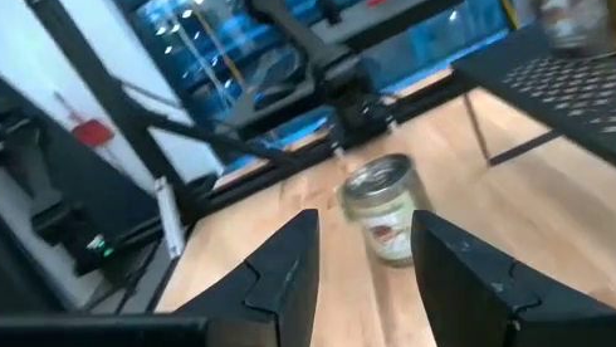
Find the depth of the spot at column 400, row 13. [inches]
Answer:
Estimated at 40.6 in.
Find the depth of the spot at column 594, row 135. [inches]
Answer:
Estimated at 8.2 in.
Find the depth of the spot at column 238, row 203. [inches]
Answer:
Estimated at 30.2 in.
Find the depth of the spot at column 594, row 112. [inches]
Answer:
Estimated at 8.9 in.
